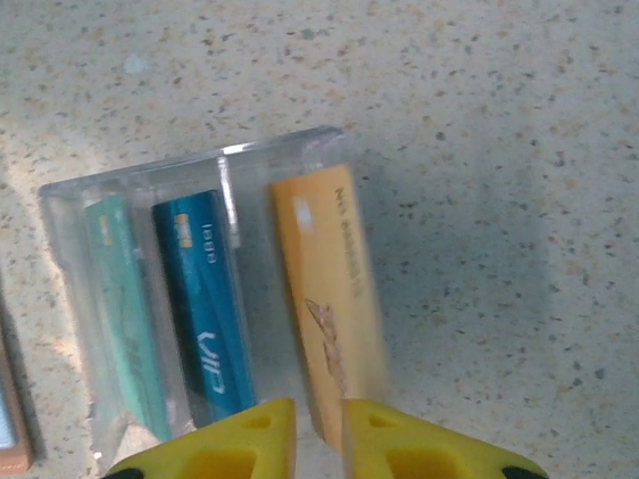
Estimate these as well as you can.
If a text caption were centered exactly between the orange card at (x=328, y=285) and the teal card at (x=123, y=307), on which side of the caption would the orange card at (x=328, y=285) be: right or left? -> Right.
Of the credit cards at (x=206, y=307) and the orange card at (x=328, y=285), how many sit further right in the photo than the orange card at (x=328, y=285): none or one? -> None.
Would taping a card over the right half of the image leave the credit cards at (x=206, y=307) mostly uncovered? -> Yes.
